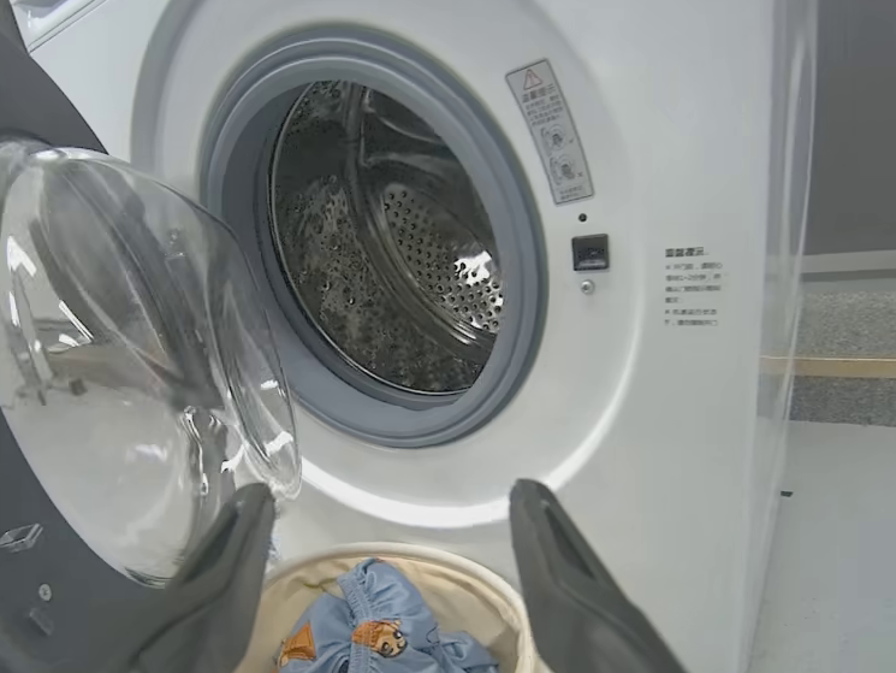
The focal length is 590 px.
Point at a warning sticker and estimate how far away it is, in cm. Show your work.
Pixel: (549, 128)
Edge pixels: (526, 66), (580, 200)
Apparent size = √((580 - 526)² + (200 - 66)²) = 144 px
Physical size ≈ 8.5 cm
Depth = focal length · physical size / apparent size = 590 · 8.5 / 144 = 34.8 cm
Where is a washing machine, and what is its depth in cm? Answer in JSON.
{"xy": [686, 140], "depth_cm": 30.9}
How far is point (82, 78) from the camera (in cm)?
54.8
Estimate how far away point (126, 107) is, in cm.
53.2
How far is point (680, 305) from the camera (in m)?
0.350
